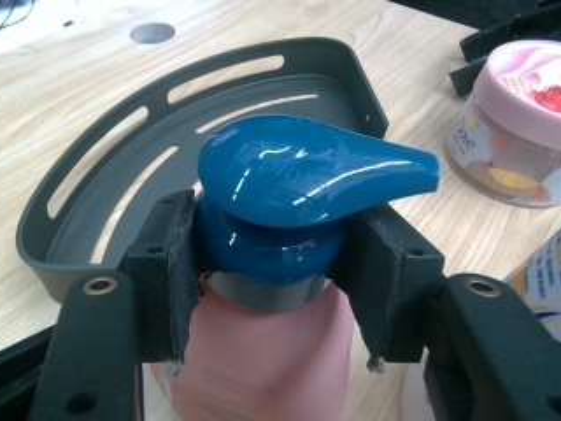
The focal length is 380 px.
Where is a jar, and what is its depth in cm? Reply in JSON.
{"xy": [526, 142], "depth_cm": 23.0}
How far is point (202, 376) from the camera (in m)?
0.110
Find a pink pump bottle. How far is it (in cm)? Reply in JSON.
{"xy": [293, 172], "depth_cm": 8.0}
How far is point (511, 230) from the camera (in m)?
0.249
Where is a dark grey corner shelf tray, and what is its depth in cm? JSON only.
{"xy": [316, 88], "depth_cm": 34.5}
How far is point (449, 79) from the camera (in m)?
0.361
